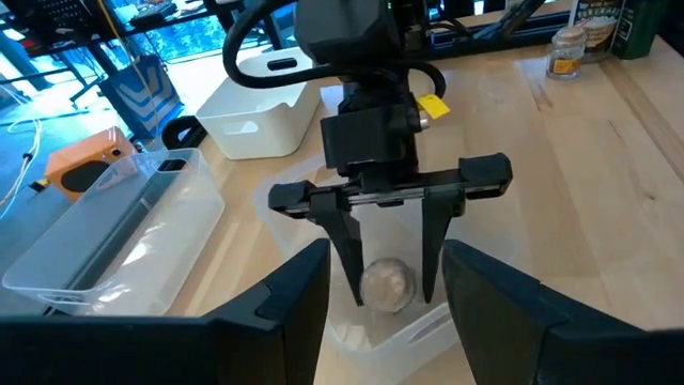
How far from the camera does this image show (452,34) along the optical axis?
0.605 metres

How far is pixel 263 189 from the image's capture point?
45.9cm

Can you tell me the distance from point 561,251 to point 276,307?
1.015 ft

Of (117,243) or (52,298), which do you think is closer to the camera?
(52,298)

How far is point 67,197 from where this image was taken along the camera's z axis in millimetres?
2228

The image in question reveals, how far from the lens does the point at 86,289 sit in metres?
0.399

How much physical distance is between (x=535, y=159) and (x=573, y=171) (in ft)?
0.126

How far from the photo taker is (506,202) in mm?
349

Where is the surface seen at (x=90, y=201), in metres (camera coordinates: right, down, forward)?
(-0.306, 0.006, 0.412)

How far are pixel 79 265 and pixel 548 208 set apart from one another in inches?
20.62

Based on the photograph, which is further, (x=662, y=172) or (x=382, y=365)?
(x=662, y=172)

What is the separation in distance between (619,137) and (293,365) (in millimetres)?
445

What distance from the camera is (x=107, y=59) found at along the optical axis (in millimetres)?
2495

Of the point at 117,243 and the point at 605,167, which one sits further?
the point at 117,243

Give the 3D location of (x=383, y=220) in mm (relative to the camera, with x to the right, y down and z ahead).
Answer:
(41, 26, 372)

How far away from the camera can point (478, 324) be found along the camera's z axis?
0.081 metres

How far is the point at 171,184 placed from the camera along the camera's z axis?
20.19 inches
